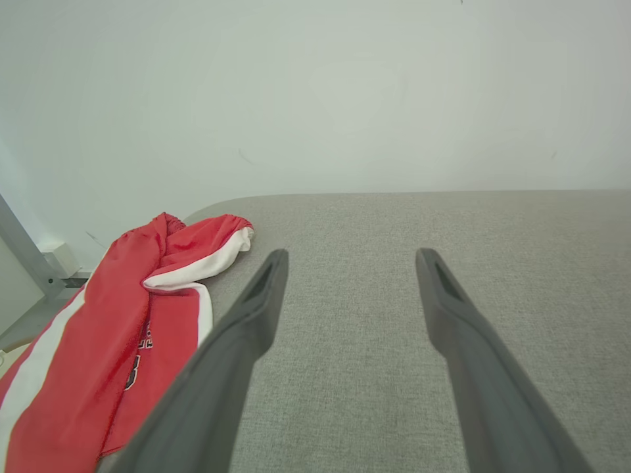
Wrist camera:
How far does pixel (223, 376) lie from the point of view of this shot? Use inches. about 2.6 in
I need to know if pixel (557, 390) is closer than 11 in to the camera. Yes or no? yes
What's the depth to the slanting metal post at (10, 237)? Use inches. about 30.8 in
